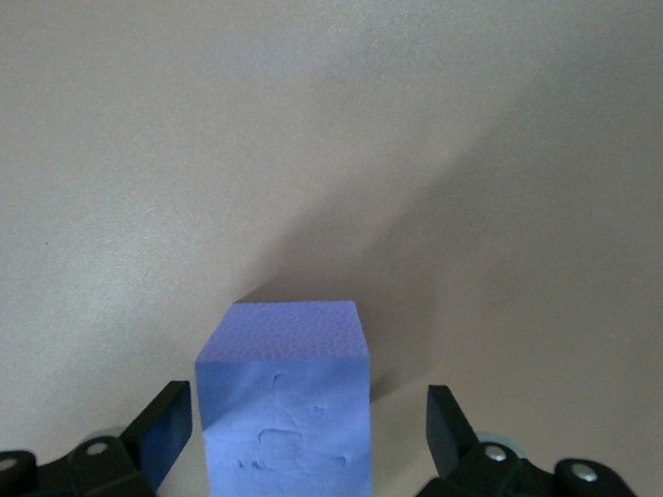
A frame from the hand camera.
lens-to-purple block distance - 14 centimeters
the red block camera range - can't see any red block
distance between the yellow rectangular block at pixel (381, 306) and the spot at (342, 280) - not in frame
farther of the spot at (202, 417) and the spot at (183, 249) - the spot at (183, 249)
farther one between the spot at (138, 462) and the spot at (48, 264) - the spot at (48, 264)
